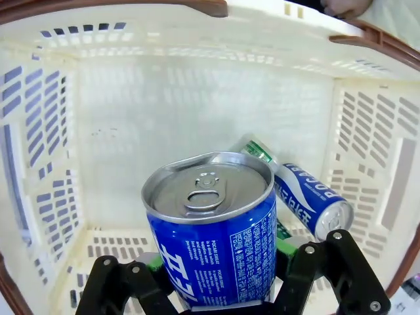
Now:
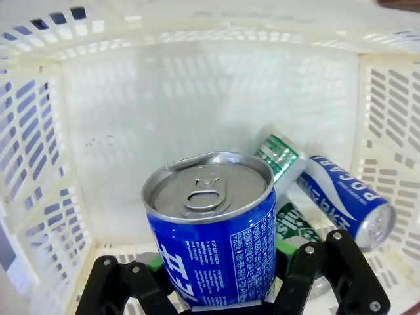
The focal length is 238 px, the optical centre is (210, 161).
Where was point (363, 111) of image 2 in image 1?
[334, 128]
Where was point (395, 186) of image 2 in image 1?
[358, 192]
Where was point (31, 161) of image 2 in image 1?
[49, 138]
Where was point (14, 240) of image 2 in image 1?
[26, 201]
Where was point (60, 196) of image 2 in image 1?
[65, 175]
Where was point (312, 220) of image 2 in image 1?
[283, 221]
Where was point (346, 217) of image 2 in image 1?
[307, 210]
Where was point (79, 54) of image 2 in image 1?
[97, 55]
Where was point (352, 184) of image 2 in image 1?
[315, 185]
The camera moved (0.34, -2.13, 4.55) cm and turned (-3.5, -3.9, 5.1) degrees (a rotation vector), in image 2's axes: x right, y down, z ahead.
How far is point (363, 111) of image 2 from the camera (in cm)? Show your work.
Same point in image 1: (334, 128)
Lens distortion: too large to triangulate
Depth by eye ~ 26.0 cm
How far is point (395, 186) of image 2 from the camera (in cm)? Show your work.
Same point in image 1: (358, 192)
Lens distortion: too large to triangulate
Depth by eye ~ 21.6 cm
